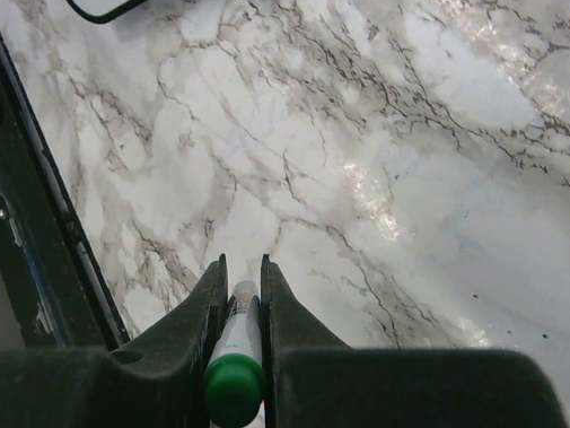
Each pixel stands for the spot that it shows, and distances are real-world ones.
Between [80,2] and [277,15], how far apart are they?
15.3cm

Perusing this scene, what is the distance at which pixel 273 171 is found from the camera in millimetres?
257

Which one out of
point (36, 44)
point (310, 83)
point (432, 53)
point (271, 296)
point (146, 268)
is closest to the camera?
point (271, 296)

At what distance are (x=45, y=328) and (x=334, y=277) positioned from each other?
31.3cm

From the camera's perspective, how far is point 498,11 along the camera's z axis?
0.620 feet

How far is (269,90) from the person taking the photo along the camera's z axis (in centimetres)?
25.7

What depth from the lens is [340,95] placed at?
0.759 feet

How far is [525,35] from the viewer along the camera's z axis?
0.602ft

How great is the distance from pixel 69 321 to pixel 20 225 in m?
0.121

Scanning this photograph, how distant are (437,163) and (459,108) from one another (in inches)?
1.00

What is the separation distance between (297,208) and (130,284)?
0.165 metres

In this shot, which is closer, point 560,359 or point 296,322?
point 296,322

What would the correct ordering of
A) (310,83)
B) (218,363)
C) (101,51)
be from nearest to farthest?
1. (218,363)
2. (310,83)
3. (101,51)

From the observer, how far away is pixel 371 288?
22.5 cm

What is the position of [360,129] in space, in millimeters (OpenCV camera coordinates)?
(38, -43, 226)

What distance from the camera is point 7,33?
44.6 cm

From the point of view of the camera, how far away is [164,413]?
53mm

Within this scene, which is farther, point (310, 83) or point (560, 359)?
point (310, 83)

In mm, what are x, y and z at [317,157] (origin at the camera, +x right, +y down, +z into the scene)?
(17, -30, 240)

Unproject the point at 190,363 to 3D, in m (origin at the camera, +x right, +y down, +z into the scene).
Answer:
(-0.016, 0.025, 0.073)

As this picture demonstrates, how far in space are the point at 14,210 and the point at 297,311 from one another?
0.441 m

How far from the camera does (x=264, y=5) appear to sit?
25.7 centimetres

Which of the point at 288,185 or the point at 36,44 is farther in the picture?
the point at 36,44
